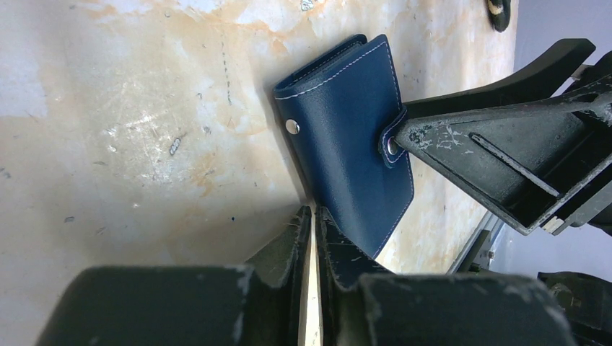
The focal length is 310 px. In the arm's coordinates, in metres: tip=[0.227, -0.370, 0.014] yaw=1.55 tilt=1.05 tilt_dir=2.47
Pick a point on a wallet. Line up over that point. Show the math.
Wallet: at (338, 100)
Where the gripper would land: (302, 211)
Error right in the picture ≈ 0.002 m
Error up in the picture ≈ 0.052 m
Picture right, in the arm's axes = (cos(yaw), sin(yaw)) = (cos(1.55), sin(1.55)) = (0.021, 1.000)
Picture up, in the arm's axes = (-sin(yaw), cos(yaw)) = (-1.000, 0.021)
Move = error right × picture right + error up × picture up = 0.002 × (0.021, 1.000) + 0.052 × (-1.000, 0.021) = (-0.052, 0.003) m
New position = tip + move = (0.227, -0.370) + (-0.052, 0.003) = (0.175, -0.367) m
Distance to move = √((-0.052)² + 0.003²) = 0.052 m
Lined up to begin with (within 0.02 m)? 0.052 ≥ 0.02, so no
